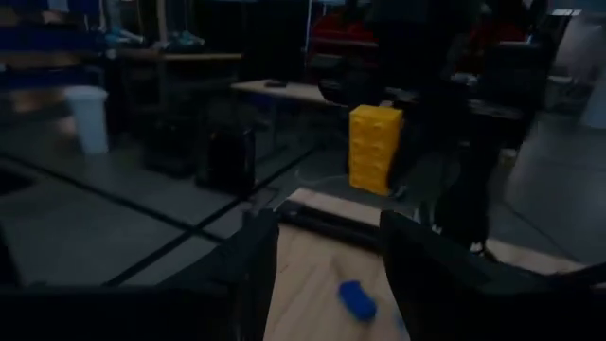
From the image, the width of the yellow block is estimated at 36 millimetres.
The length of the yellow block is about 64 millimetres.
